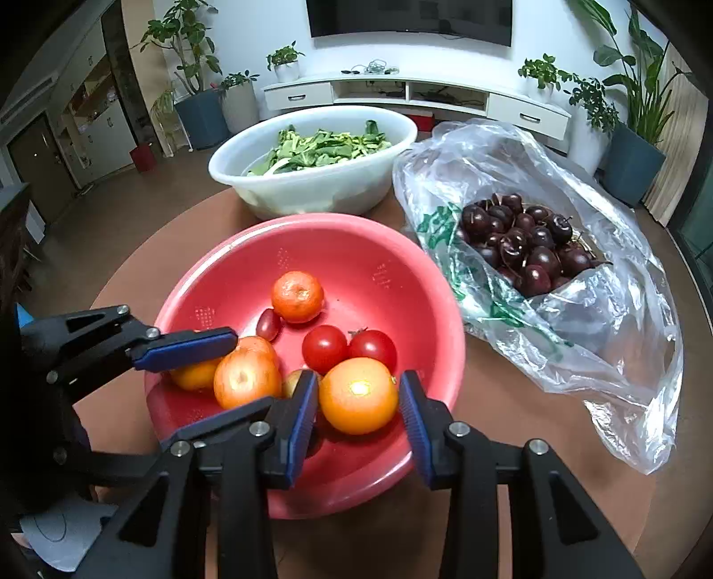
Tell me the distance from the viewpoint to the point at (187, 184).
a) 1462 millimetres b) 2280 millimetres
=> a
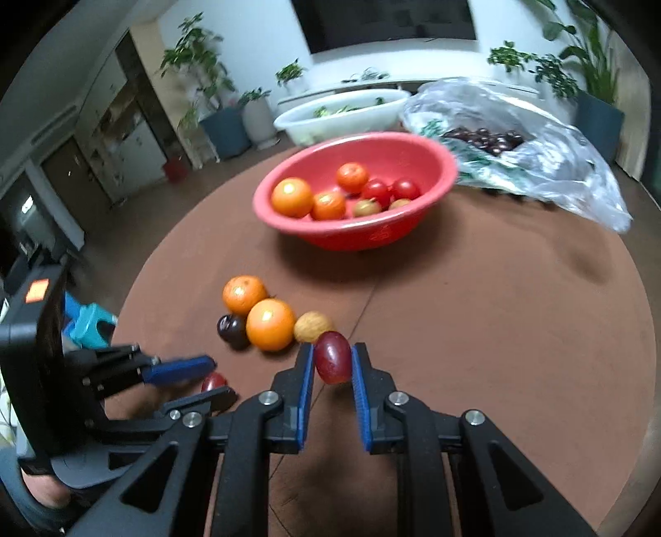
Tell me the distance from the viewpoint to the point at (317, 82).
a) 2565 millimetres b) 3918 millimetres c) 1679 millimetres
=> c
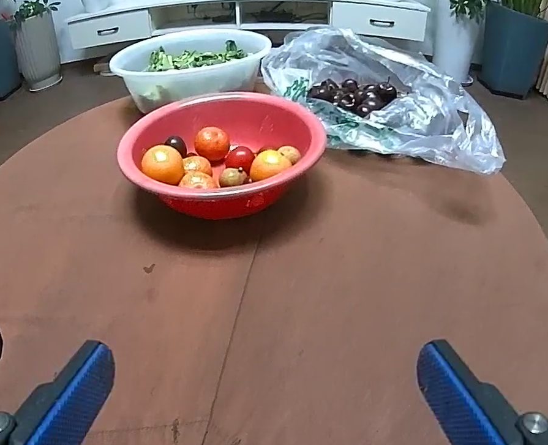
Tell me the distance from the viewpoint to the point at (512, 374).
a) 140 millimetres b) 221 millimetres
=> b
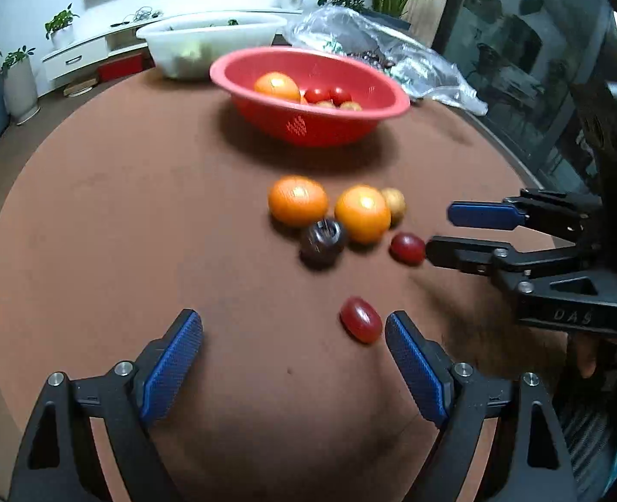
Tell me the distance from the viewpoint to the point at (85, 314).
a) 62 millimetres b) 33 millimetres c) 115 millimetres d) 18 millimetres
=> c
